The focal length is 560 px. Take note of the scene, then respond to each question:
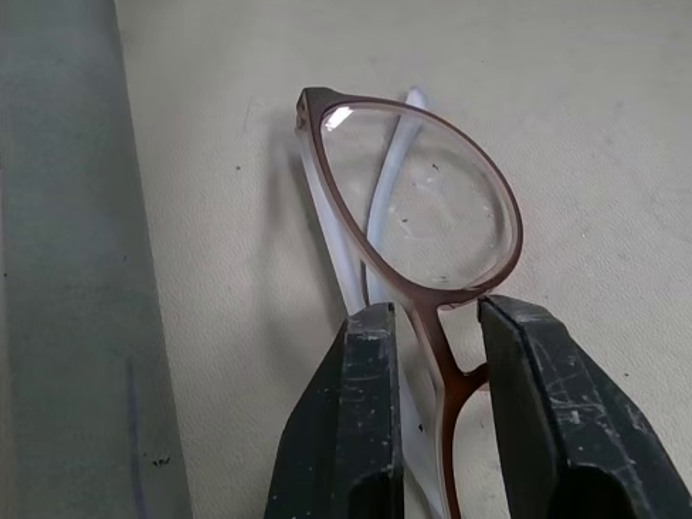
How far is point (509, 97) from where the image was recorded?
5.76 inches

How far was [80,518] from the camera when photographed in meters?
0.095

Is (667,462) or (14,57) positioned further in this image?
(14,57)

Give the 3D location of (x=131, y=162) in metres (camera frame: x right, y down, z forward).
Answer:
(-0.049, -0.022, 0.131)

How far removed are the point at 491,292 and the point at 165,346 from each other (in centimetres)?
7.3

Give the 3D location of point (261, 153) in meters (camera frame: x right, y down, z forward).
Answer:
(-0.021, -0.027, 0.144)

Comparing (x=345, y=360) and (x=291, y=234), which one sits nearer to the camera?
(x=345, y=360)

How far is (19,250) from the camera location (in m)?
0.111

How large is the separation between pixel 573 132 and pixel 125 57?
0.399ft

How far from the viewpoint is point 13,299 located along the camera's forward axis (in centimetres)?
10.7

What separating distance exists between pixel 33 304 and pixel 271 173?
60 mm

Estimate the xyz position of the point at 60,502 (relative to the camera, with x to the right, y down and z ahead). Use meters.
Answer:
(-0.047, 0.040, 0.095)

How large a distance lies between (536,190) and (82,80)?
0.110m

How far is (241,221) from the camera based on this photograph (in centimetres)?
13.7

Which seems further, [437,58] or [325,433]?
[437,58]

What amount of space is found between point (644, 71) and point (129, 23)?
0.470 ft

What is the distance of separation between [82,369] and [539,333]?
0.080 m

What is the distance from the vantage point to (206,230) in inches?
5.37

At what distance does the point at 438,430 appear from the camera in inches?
4.21

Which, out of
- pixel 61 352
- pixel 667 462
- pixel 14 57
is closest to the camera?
pixel 667 462

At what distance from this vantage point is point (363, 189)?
5.43 inches

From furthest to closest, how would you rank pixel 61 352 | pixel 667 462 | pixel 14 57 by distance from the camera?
pixel 14 57, pixel 61 352, pixel 667 462

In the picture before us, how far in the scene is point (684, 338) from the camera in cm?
12.3
